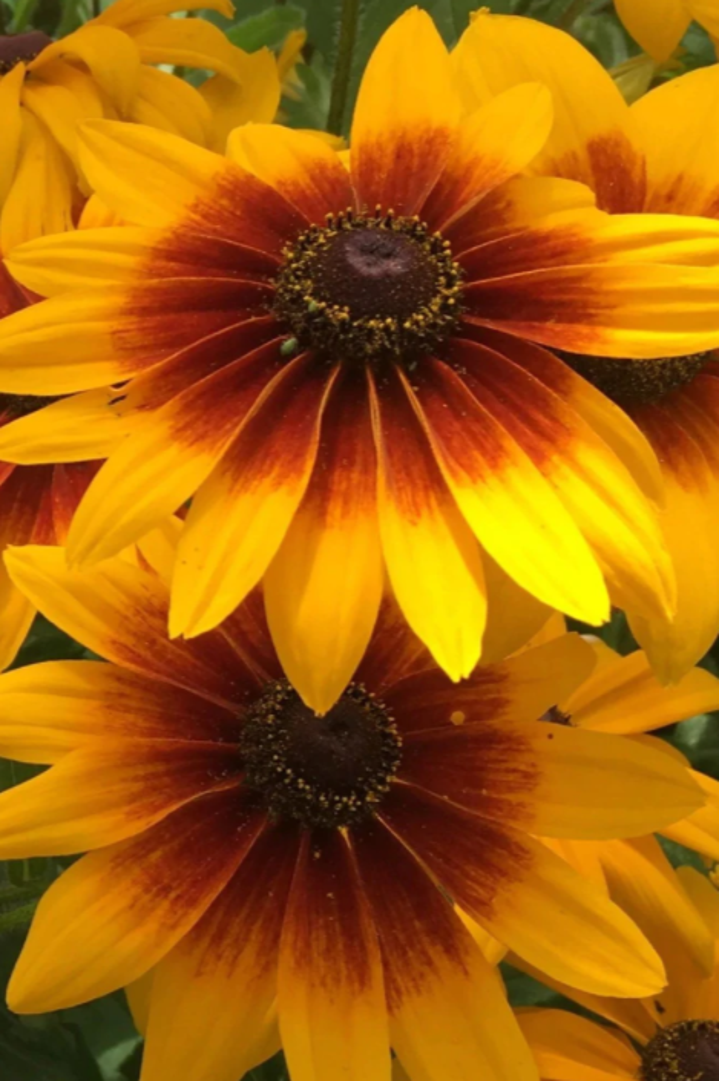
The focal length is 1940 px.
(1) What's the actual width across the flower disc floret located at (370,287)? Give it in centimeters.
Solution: Roughly 2 cm
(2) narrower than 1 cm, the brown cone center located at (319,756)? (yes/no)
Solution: No
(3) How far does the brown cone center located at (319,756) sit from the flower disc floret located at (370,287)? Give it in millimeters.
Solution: Roughly 61 mm
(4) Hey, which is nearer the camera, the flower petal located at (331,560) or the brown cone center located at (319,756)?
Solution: The flower petal
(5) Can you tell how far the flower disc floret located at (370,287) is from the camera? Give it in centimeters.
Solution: Roughly 24 cm
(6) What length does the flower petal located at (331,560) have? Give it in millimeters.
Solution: Roughly 37 mm
